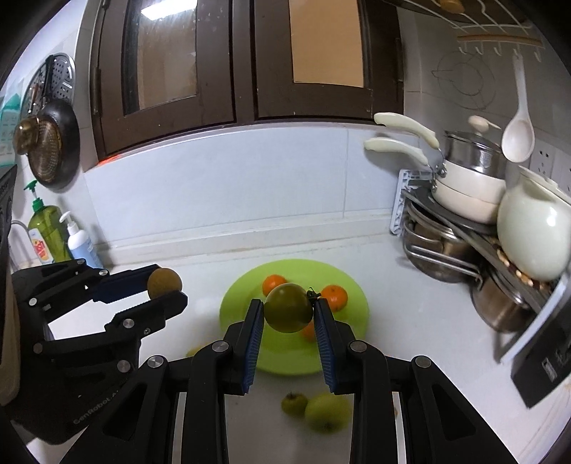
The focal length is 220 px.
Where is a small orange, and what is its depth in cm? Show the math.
Pixel: (335, 295)
Edges: (327, 285), (343, 307)
Size in the image = sqrt((343 - 327)^2 + (307 - 285)^2) = 27 px
Actual size: about 4.0 cm
Depth = focal length * actual size / size in the image = 220 * 4.0 / 27 = 32.6 cm
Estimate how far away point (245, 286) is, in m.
0.36
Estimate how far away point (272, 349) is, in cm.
26.5
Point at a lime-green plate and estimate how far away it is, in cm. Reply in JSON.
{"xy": [284, 353], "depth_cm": 25.9}
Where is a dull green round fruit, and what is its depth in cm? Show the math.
Pixel: (288, 311)
Edges: (277, 286), (296, 331)
Size in the image = sqrt((296 - 277)^2 + (331 - 286)^2) = 49 px
Actual size: about 2.7 cm
Depth = focal length * actual size / size in the image = 220 * 2.7 / 49 = 12.1 cm
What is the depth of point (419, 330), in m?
0.28
